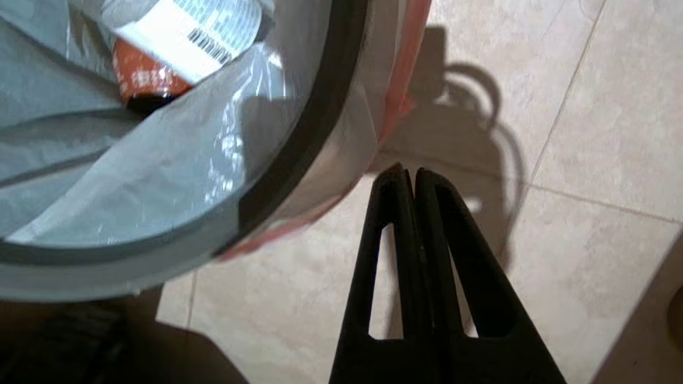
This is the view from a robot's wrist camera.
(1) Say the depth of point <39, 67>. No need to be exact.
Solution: 29 centimeters.
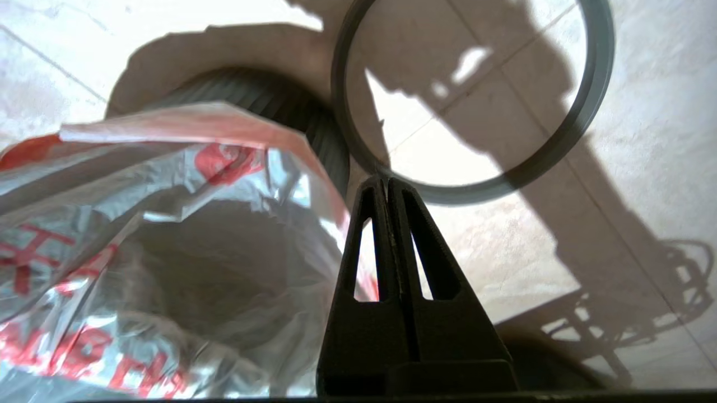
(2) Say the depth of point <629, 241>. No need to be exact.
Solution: 46 centimeters.
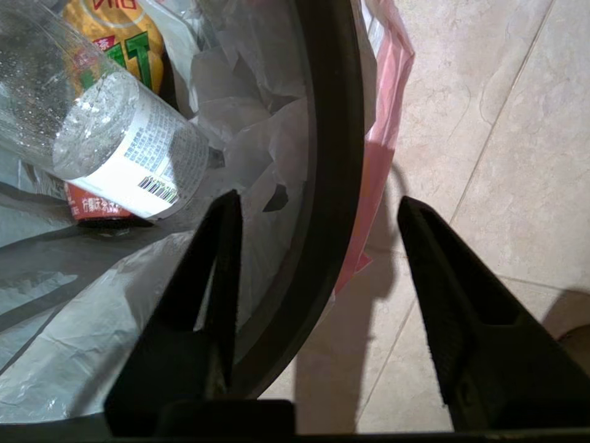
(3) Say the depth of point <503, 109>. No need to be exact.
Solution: 39 centimeters.
